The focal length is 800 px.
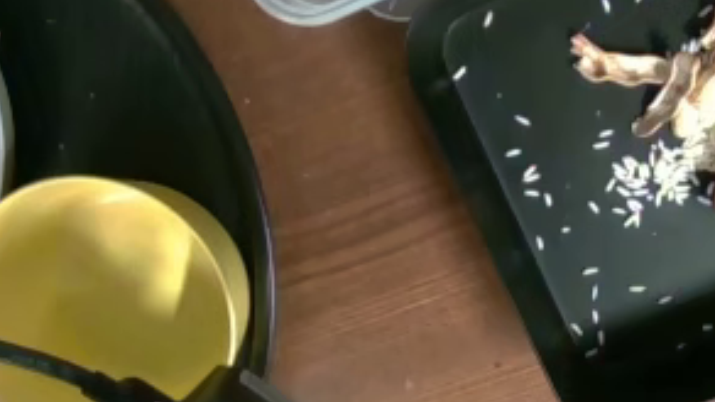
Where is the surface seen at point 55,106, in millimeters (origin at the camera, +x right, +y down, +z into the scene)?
(-131, -42, 374)

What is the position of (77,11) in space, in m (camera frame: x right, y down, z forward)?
(-0.118, -0.082, 0.361)

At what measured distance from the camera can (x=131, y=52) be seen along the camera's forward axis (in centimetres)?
35.9

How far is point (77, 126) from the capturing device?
37.4 centimetres

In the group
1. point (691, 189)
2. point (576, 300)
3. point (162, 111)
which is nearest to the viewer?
point (691, 189)

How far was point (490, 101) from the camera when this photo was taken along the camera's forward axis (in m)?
0.33

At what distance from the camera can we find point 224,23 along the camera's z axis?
35.1 centimetres

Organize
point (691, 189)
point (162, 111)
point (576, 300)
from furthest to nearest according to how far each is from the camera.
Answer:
point (162, 111)
point (576, 300)
point (691, 189)

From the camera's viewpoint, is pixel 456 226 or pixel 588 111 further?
pixel 456 226

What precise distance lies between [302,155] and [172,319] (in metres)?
0.09

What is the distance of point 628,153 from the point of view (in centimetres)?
31.9

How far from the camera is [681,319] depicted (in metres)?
0.33

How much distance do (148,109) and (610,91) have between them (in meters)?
0.20

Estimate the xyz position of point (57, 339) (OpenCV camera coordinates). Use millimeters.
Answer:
(-125, 58, 362)

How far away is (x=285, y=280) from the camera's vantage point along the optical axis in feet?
1.22

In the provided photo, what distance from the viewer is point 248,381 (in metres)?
0.24

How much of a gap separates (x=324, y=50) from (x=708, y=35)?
159 millimetres

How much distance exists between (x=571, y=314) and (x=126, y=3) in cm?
23.4

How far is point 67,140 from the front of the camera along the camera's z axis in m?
0.38

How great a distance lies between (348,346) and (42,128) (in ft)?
0.55

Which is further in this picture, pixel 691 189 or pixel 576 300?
pixel 576 300

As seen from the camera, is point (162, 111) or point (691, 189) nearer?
point (691, 189)

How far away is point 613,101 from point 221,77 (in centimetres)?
16.8
